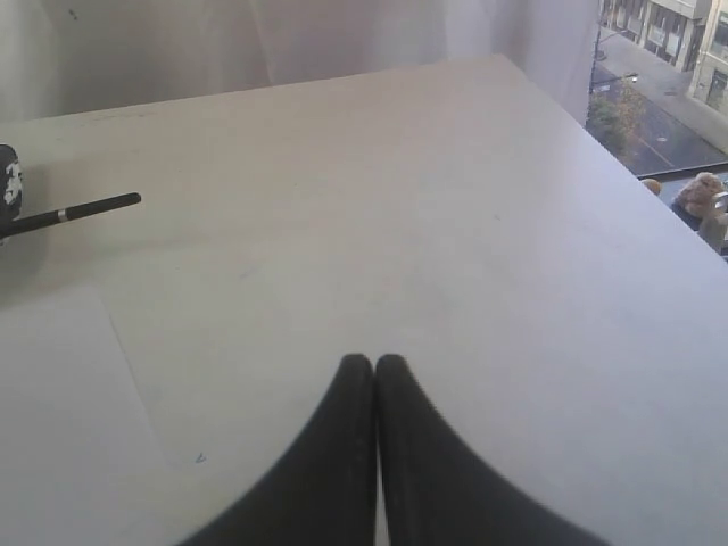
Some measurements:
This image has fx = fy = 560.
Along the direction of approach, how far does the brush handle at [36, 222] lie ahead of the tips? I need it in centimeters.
29.2
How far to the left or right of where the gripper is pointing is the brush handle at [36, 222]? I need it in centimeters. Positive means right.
-23.4
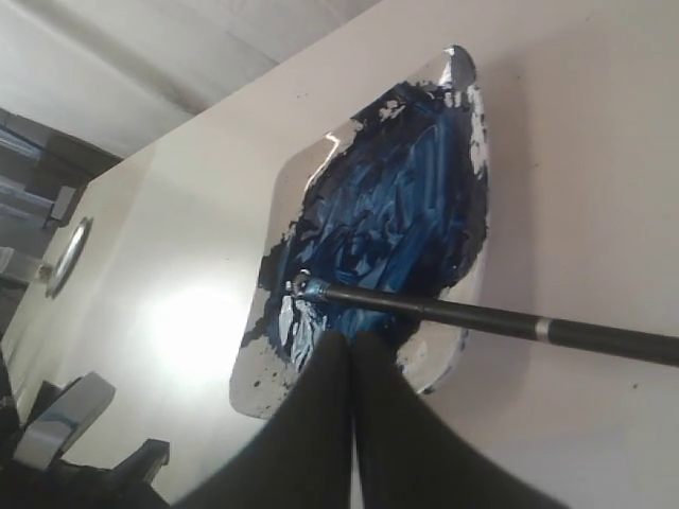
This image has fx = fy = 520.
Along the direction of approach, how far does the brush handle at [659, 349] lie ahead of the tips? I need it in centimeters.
3.0
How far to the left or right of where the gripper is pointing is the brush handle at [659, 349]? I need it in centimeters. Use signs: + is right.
+9.2
